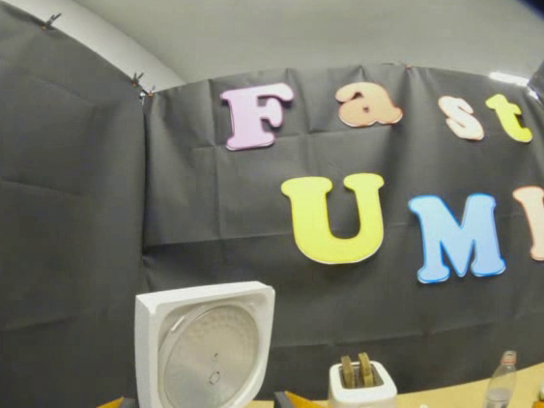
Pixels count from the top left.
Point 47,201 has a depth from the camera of 70.6 centimeters.
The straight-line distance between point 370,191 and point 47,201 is 101.5 centimeters.
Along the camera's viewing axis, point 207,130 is 124.4 centimeters out.
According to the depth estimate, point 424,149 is 106.6 centimeters from the camera.
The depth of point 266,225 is 105.2 centimeters.
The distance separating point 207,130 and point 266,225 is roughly 53.5 centimeters.
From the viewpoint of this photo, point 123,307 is 90.4 centimeters away.
